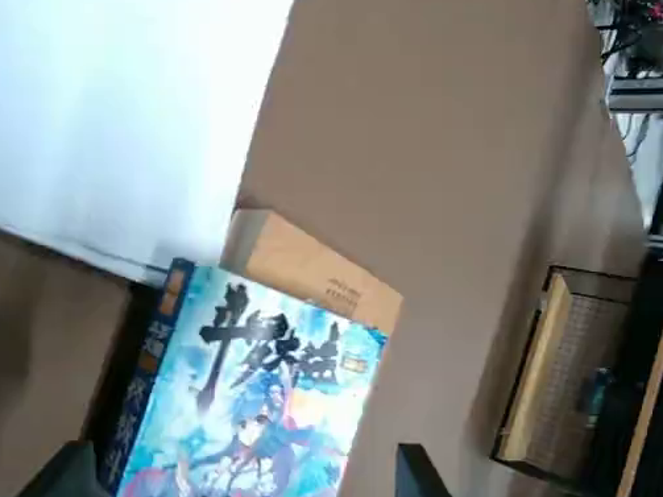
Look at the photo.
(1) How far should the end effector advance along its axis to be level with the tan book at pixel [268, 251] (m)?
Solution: 0.100
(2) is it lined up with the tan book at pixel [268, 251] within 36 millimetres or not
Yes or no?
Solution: No.
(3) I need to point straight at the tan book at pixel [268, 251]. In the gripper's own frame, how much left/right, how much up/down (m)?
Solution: right 0.003 and up 0.054
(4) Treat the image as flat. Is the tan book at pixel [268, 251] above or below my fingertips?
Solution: Above.
